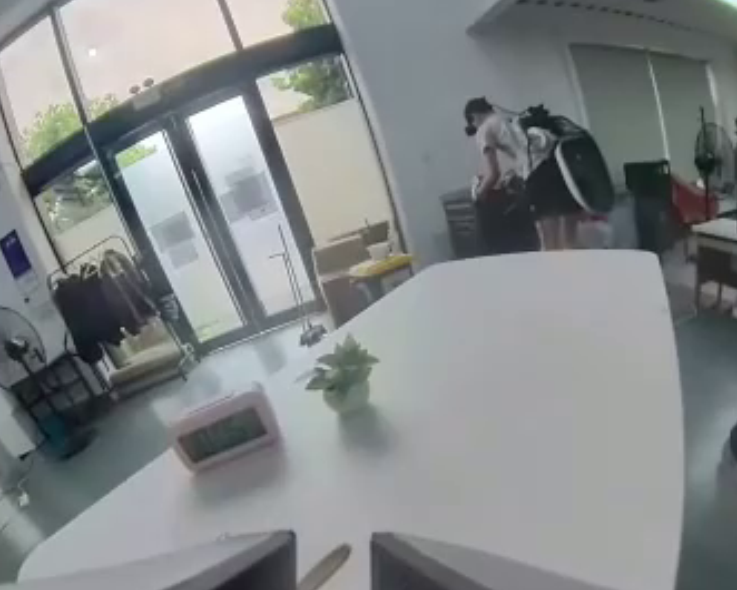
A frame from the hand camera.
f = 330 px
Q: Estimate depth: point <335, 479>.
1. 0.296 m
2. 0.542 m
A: 1
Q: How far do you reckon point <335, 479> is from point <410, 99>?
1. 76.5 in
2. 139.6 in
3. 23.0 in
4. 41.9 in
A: 2
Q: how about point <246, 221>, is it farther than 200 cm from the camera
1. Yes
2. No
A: 1
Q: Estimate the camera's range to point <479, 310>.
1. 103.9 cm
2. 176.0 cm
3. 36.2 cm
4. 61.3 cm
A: 4
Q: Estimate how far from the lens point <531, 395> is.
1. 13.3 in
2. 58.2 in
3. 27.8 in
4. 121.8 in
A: 1
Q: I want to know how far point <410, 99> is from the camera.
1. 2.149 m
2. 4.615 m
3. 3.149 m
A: 3
